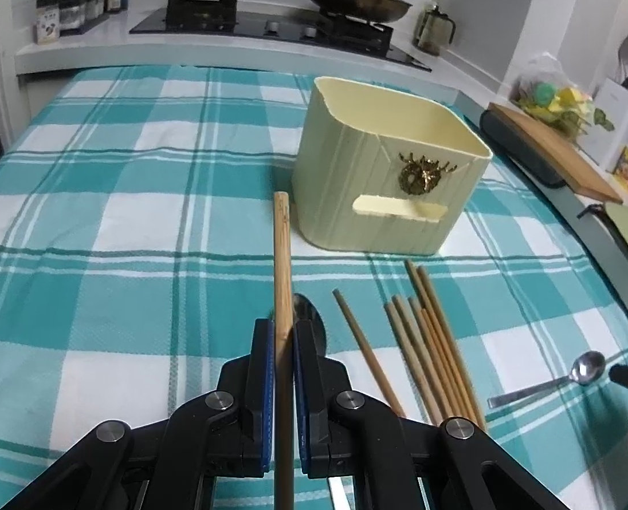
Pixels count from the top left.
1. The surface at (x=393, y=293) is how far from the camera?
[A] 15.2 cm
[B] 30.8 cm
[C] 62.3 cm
B
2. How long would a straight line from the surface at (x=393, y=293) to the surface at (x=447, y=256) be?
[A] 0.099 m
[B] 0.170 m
A
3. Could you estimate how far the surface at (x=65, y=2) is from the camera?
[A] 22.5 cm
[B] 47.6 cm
B
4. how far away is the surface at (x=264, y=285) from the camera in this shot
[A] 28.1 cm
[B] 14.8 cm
A
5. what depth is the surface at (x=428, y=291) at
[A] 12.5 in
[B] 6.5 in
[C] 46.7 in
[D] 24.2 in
A
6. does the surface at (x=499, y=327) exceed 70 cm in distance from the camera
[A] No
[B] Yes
A
